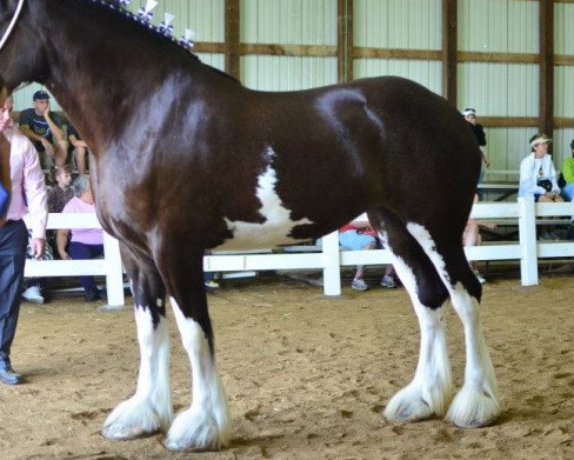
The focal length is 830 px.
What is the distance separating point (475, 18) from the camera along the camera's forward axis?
13.5 metres

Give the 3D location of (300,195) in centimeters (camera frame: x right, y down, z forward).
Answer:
(6, -16, 377)

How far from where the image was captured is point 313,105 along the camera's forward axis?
3885mm

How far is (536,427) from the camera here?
152 inches

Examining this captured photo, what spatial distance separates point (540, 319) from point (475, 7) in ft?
26.4

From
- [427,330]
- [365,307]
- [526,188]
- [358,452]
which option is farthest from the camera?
[526,188]

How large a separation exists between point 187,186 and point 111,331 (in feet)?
11.3

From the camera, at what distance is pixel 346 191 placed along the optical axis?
388 centimetres

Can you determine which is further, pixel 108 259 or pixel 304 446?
pixel 108 259

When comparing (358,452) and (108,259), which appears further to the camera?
(108,259)

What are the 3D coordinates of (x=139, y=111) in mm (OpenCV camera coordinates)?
(-652, -525, 3657)

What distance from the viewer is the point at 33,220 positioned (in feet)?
16.5

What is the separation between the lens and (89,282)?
8503 millimetres

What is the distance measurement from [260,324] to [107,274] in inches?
72.8

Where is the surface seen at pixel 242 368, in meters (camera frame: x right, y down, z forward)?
(-0.28, 0.87, 5.20)

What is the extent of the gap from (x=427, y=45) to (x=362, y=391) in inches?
383

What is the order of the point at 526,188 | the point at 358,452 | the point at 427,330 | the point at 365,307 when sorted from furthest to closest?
the point at 526,188
the point at 365,307
the point at 427,330
the point at 358,452

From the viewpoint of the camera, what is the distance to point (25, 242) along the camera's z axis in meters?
5.07

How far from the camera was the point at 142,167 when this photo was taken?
3.55m

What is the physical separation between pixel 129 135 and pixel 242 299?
4959 millimetres

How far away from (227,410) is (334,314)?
3711 millimetres

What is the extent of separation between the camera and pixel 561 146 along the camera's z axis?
550 inches

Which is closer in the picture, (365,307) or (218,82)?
(218,82)
